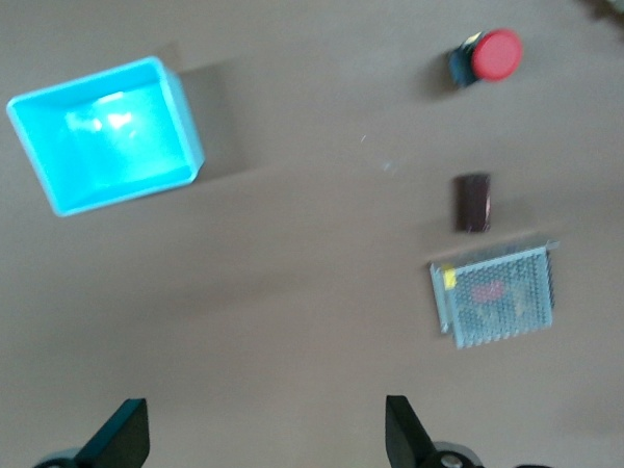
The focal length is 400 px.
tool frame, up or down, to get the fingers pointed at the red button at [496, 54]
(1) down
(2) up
(2) up
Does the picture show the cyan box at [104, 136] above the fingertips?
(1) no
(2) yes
(2) yes
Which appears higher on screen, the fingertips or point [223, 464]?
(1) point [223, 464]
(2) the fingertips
(2) the fingertips
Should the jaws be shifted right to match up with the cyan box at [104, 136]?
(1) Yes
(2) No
(2) No
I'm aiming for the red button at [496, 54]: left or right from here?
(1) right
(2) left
(1) right
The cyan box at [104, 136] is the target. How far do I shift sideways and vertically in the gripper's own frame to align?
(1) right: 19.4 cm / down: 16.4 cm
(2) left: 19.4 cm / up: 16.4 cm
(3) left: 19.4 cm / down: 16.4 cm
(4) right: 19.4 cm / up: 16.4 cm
(2) left: 19.4 cm / up: 16.4 cm
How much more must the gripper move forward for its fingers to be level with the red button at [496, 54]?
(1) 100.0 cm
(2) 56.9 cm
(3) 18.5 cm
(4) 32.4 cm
(3) 18.5 cm
